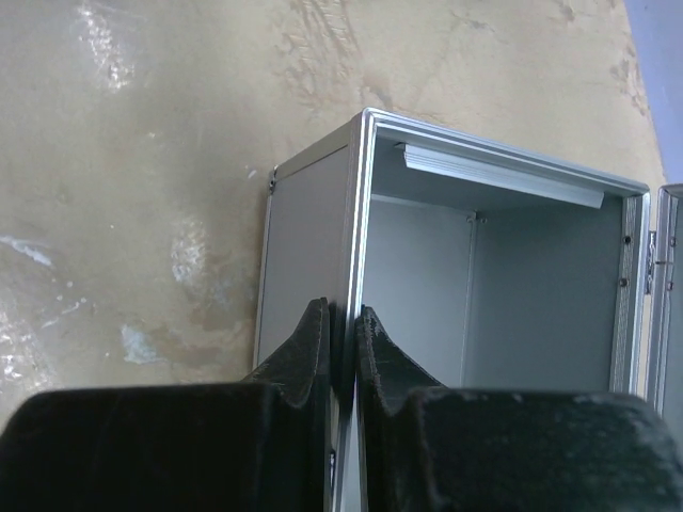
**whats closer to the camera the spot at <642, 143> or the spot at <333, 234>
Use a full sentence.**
When the spot at <642, 143> and the spot at <333, 234> are compared by distance to the camera, the closer is the spot at <333, 234>.

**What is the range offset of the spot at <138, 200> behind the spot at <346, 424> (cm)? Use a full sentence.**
The offset in depth of the spot at <138, 200> relative to the spot at <346, 424> is 9.7 centimetres.

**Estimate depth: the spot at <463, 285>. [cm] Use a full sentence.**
The distance from the camera to the spot at <463, 285> comes out to 28.2 centimetres.

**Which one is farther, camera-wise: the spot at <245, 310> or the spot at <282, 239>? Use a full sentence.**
When the spot at <245, 310> and the spot at <282, 239> are compared by camera distance, the farther is the spot at <245, 310>.

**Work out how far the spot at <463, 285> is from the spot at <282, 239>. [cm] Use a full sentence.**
The 3D distance between the spot at <463, 285> and the spot at <282, 239> comes to 13.3 centimetres.

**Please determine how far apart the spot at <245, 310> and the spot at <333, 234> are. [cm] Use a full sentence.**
Taking depth into account, the spot at <245, 310> and the spot at <333, 234> are 12.0 centimetres apart.

